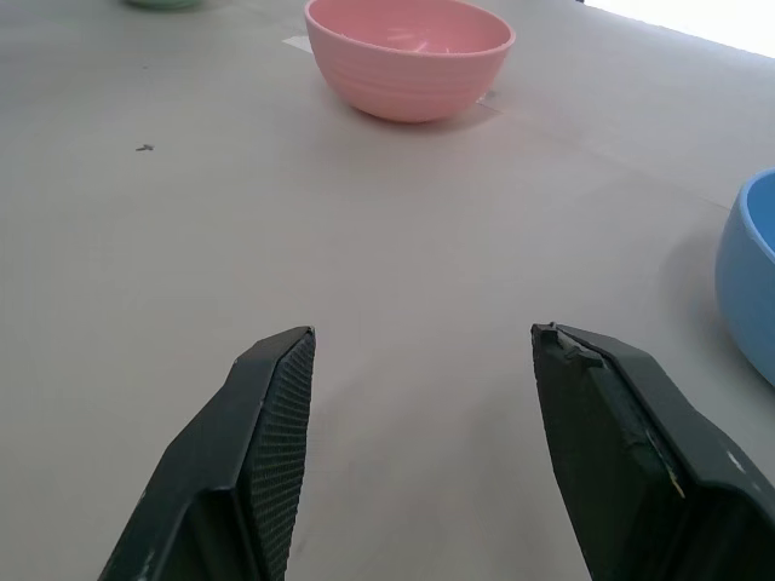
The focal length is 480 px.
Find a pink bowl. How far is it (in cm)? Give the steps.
Pixel: (394, 81)
Edge pixels: (316, 61), (503, 61)
Span in the image = 503 - 316 = 187 px
Real span ~ 11.2 cm
Depth = focal length * real span / span in the image = 480 * 11.2 / 187 = 28.7 cm
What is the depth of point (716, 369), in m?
0.194
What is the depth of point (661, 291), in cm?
22.7
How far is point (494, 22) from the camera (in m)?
0.319
